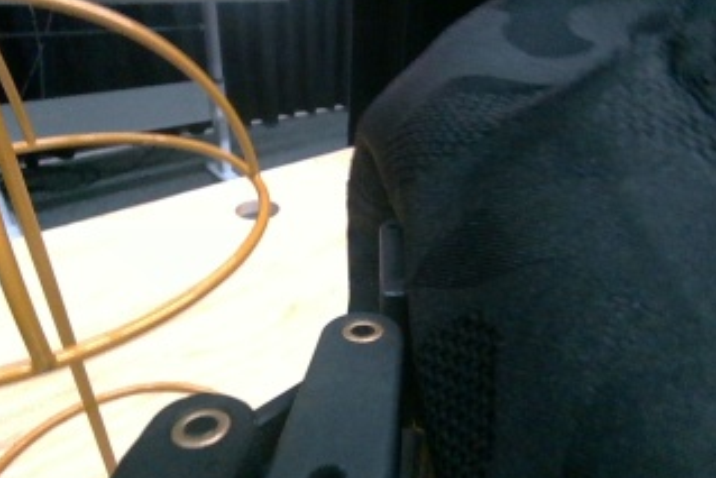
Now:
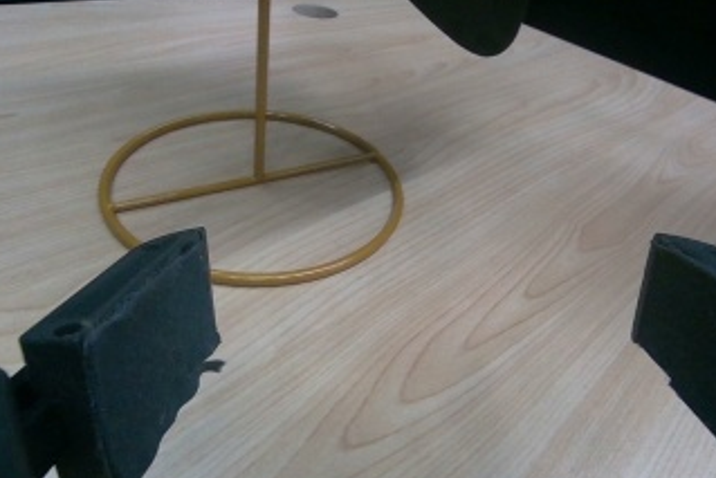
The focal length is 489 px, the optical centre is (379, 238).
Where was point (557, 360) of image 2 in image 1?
out of view
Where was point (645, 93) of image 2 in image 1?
hidden
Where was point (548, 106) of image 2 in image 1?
hidden
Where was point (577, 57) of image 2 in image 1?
hidden
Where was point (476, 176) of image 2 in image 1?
hidden
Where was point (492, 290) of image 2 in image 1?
out of view
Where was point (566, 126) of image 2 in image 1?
hidden
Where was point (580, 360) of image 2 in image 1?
out of view
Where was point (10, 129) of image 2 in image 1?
out of view
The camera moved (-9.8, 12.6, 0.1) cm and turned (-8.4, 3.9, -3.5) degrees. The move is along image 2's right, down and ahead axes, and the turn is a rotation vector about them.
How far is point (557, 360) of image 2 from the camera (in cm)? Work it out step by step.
Match in image 1: out of view, so can't triangulate
Estimated depth ≈ 20.7 cm
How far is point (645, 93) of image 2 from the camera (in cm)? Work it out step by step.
Match in image 1: hidden, so can't triangulate
Estimated depth ≈ 49.7 cm
